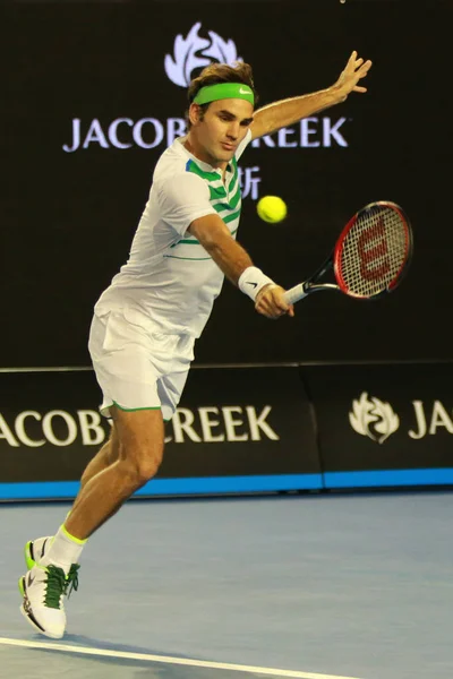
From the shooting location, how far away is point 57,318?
662 inches

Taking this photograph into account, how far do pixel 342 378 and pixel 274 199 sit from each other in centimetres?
677

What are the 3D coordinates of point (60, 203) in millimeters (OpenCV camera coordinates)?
(-858, -706, 16703)

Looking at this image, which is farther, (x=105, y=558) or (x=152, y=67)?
(x=152, y=67)

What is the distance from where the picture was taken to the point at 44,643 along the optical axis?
33.1 feet

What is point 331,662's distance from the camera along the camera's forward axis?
9437mm

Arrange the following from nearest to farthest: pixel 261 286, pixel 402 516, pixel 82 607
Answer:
pixel 261 286 < pixel 82 607 < pixel 402 516

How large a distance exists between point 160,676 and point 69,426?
293 inches

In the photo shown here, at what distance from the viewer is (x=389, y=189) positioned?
55.6ft

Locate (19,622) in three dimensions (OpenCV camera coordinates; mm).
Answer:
(-685, 940, 10703)

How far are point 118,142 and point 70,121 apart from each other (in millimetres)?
268

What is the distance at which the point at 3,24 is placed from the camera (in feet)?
53.7

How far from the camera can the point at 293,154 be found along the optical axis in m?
16.8

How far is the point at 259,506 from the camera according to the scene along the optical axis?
16.1 m

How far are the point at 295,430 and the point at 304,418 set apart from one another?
0.10 metres

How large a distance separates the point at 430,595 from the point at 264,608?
690 mm

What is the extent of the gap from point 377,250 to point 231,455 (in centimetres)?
684

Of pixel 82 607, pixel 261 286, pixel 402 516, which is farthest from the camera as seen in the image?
pixel 402 516

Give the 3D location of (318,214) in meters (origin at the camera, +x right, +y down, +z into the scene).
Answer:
(0.48, -0.65, 16.86)

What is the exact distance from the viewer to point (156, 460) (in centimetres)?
1016

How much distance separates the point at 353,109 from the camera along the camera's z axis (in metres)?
16.8

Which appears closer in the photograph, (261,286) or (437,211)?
(261,286)

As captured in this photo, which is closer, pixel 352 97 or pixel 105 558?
pixel 105 558
